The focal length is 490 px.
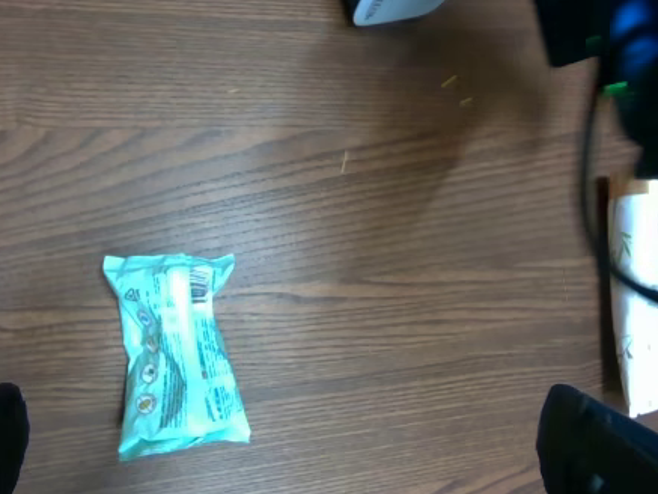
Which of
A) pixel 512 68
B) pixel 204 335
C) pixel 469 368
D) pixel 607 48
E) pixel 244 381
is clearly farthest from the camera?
pixel 512 68

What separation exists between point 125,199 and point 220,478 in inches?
8.03

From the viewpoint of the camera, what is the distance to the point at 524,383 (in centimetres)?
43.0

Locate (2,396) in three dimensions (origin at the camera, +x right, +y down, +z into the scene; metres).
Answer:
(-0.059, 0.027, 0.083)

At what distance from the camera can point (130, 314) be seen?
1.001 feet

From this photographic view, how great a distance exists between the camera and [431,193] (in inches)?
16.50

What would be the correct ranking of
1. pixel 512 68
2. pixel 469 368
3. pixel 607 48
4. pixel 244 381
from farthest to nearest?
pixel 512 68, pixel 469 368, pixel 244 381, pixel 607 48

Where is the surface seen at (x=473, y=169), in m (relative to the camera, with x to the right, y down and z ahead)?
(0.123, -0.067, 0.437)

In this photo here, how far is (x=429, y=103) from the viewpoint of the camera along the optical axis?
1.410ft

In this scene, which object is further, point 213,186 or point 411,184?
point 411,184

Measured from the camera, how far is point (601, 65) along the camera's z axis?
0.219m

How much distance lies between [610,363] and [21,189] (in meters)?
0.503

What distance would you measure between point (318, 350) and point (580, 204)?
0.939 ft

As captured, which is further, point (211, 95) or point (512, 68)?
point (512, 68)

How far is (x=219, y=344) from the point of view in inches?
12.39

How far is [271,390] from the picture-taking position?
1.152 ft

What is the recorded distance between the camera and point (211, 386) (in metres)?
0.306

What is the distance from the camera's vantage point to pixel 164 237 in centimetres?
33.6

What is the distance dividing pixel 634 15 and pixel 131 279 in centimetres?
29.2

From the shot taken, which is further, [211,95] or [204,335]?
[211,95]

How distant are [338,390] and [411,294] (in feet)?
0.316

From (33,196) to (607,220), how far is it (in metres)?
0.489

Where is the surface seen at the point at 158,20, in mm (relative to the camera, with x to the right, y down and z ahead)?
(-128, -171, 353)
